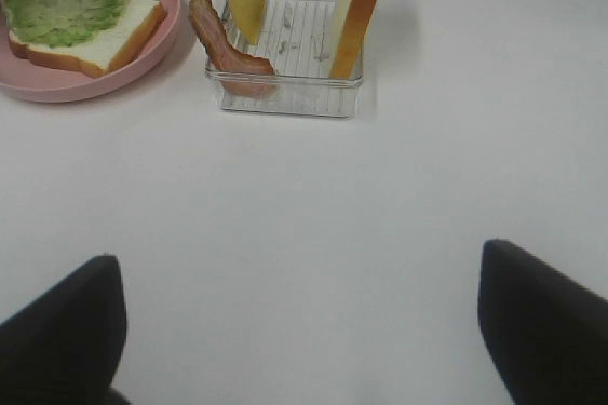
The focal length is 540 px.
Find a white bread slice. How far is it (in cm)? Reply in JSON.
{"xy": [115, 45], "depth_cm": 50.7}
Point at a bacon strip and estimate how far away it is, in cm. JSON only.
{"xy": [227, 58], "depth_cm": 46.0}
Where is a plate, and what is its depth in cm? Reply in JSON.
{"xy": [24, 80], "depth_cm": 50.9}
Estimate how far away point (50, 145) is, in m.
0.464
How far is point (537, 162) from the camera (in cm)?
44.7
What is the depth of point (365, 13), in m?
0.439
